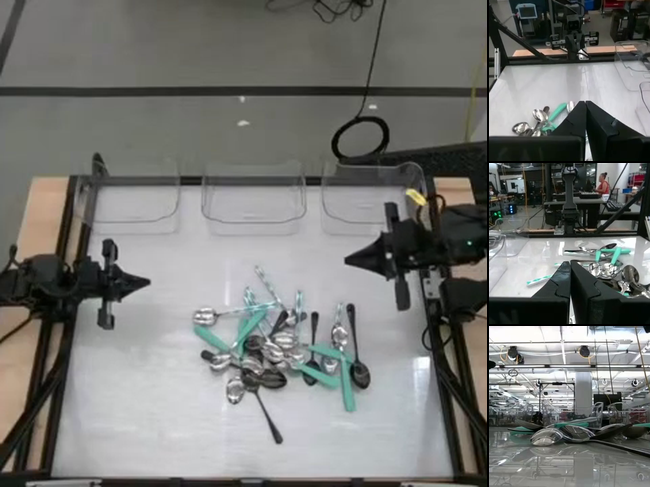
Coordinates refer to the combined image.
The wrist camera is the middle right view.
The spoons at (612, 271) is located 0.368 metres from the end effector's fingertips.
